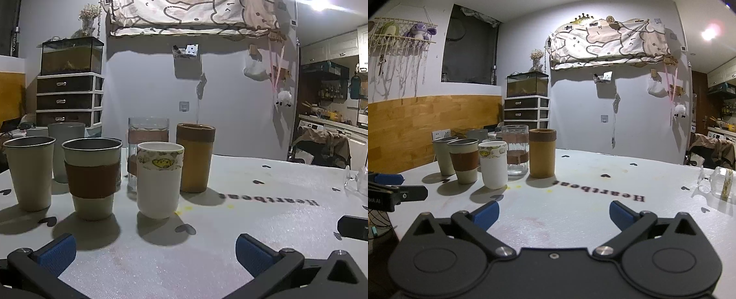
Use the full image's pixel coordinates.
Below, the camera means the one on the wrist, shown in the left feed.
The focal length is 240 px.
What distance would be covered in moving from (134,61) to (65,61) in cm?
38.6

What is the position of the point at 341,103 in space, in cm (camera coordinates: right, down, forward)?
(219.0, -69.8, 280.1)

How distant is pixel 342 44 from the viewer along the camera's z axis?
7.114ft

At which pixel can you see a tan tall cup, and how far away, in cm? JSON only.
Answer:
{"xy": [195, 158], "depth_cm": 43.9}

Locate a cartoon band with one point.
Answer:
(162, 163)

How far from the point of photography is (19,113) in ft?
4.162

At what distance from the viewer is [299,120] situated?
326.8 cm

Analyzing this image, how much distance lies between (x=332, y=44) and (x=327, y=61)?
0.254 meters

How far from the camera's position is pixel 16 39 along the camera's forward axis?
3.920ft

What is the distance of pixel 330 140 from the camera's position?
4.418ft

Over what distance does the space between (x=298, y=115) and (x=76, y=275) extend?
3699 mm

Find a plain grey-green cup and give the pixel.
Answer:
(60, 159)

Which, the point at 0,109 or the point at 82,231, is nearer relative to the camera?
the point at 82,231

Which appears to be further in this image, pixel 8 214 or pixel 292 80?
pixel 292 80

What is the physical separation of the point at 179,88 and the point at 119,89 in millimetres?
342

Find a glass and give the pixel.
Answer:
(148, 135)

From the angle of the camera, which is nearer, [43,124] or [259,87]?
[43,124]

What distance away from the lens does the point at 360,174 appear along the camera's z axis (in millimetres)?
540

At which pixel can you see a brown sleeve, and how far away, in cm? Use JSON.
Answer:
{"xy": [92, 177], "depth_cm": 29.1}

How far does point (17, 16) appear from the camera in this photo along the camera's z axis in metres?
1.177

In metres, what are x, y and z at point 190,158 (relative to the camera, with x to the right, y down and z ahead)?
(0.012, 0.017, 0.439)

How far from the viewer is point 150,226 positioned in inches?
12.40
